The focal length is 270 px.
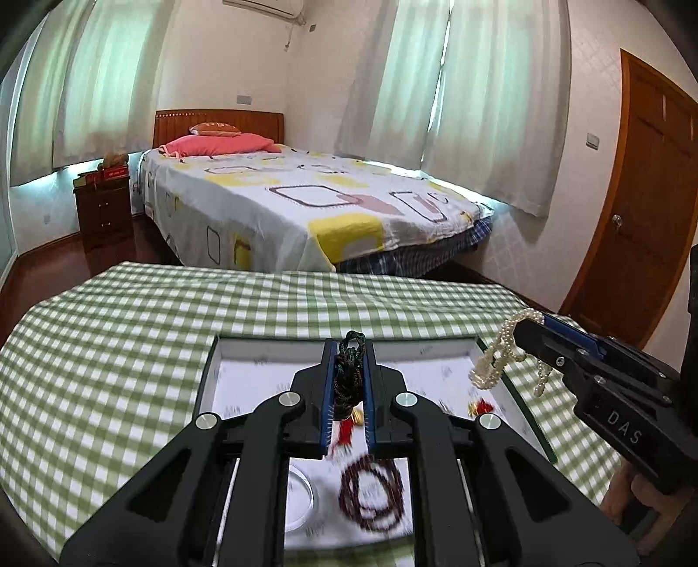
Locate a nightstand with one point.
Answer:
(105, 205)

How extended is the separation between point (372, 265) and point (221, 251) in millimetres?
428

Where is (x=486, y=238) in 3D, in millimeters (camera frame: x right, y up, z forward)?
(901, 282, 1594)

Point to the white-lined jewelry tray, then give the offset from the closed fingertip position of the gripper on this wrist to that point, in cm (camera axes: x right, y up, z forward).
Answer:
(262, 362), offset (-9.8, -5.6, 15.2)

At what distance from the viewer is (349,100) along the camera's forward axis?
1819 mm

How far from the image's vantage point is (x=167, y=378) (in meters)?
0.230

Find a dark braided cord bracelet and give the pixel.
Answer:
(347, 380)

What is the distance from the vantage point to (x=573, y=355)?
3.92 inches

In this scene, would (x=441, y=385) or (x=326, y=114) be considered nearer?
(x=441, y=385)

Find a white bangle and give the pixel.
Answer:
[301, 497]

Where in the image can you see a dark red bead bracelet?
(371,489)

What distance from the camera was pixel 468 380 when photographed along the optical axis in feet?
1.005

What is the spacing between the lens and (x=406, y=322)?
0.386m

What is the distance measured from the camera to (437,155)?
5.154 ft

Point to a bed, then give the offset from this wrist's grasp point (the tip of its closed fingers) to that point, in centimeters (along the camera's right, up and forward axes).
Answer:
(306,205), offset (-10.2, 21.3, 47.7)

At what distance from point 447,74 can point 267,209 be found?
5.433 feet

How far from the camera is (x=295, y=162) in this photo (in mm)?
1428

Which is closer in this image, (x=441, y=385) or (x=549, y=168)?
(x=441, y=385)

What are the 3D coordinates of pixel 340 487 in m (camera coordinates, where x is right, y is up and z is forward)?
(-0.007, -0.170, 0.175)

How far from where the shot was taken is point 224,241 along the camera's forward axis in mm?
684

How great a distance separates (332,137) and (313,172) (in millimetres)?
1249

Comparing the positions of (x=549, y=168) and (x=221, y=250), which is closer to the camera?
(x=221, y=250)

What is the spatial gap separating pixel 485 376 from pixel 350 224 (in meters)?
0.458
